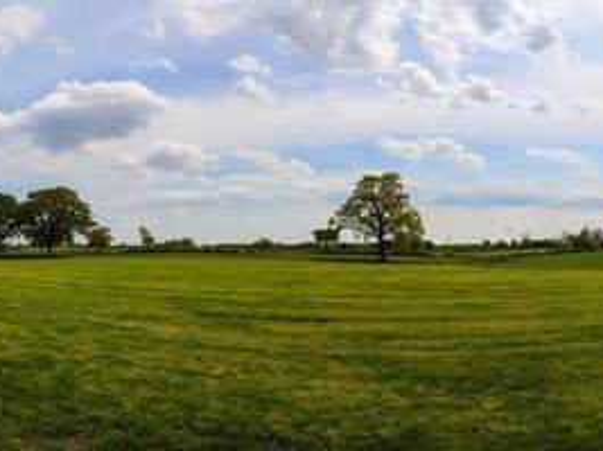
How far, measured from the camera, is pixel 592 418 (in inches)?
848

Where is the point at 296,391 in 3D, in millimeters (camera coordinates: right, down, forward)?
(-95, 3876, 24476)

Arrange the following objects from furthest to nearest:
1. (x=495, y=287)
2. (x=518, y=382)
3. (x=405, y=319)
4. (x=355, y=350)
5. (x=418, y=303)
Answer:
(x=495, y=287)
(x=418, y=303)
(x=405, y=319)
(x=355, y=350)
(x=518, y=382)

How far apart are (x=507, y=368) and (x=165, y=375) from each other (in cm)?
885

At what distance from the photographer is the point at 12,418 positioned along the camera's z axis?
2158 centimetres

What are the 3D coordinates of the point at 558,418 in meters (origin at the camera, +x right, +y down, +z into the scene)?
(5.40, 4.05, 21.64)

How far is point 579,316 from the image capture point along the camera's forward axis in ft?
130

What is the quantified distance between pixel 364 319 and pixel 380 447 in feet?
63.8

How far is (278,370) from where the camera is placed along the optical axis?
26964 mm

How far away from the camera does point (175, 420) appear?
2142 centimetres

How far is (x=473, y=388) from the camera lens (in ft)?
81.5

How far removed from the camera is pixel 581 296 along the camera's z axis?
5027 centimetres

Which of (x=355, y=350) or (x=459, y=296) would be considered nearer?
(x=355, y=350)

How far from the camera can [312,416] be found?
22028 millimetres

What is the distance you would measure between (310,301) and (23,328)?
15.4 meters

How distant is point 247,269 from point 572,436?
200 ft

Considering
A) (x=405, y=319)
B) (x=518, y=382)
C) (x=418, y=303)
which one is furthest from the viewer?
(x=418, y=303)

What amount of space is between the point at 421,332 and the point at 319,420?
13.8m

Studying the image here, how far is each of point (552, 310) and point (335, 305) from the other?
9064 mm

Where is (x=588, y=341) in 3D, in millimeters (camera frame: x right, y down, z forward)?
(8946, 3632, 32157)

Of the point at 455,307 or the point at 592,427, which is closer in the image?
the point at 592,427

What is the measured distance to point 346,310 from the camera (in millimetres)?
42561

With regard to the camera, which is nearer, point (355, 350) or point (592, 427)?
point (592, 427)
